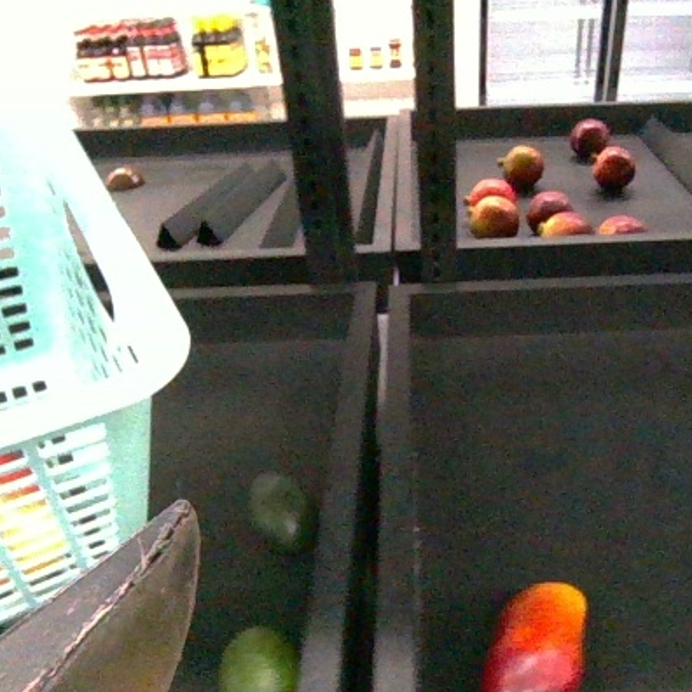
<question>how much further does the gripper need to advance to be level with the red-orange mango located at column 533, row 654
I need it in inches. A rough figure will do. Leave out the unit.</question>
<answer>10</answer>
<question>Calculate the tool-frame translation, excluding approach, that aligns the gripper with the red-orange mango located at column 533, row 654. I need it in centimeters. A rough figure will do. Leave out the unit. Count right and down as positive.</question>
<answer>7, 34</answer>
